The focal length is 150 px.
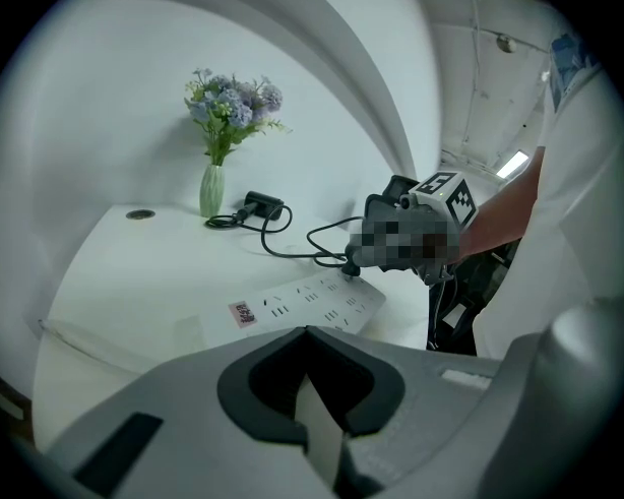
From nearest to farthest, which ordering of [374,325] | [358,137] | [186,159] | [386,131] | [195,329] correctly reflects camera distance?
[195,329] < [374,325] < [186,159] < [358,137] < [386,131]

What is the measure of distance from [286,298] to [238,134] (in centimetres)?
34.5

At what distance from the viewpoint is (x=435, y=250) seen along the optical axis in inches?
6.69

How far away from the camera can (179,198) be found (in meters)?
0.35

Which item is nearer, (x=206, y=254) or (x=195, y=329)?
(x=195, y=329)

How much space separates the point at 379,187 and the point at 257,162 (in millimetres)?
1222

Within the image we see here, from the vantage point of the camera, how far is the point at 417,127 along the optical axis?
101.5 cm

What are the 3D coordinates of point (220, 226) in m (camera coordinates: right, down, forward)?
(-0.202, -0.051, 0.304)

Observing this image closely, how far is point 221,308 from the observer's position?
0.368 feet

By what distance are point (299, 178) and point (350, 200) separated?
52.5 centimetres

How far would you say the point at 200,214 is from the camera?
335 millimetres

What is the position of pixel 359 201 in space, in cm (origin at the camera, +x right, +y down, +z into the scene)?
(37.5, -37.7, 115.7)

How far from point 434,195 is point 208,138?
0.43 m

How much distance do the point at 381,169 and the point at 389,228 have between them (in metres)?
1.31

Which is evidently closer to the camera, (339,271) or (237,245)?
(339,271)

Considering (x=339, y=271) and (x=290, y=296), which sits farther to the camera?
(x=339, y=271)

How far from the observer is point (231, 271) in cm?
20.4

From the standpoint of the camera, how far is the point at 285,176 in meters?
0.58

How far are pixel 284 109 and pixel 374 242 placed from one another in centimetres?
57.3

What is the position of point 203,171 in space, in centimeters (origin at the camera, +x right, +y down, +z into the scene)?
(-31.6, -23.0, 36.2)

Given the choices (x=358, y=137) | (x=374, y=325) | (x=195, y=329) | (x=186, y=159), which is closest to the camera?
(x=195, y=329)

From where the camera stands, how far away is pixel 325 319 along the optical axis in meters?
0.14

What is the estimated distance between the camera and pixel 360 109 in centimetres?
67.0
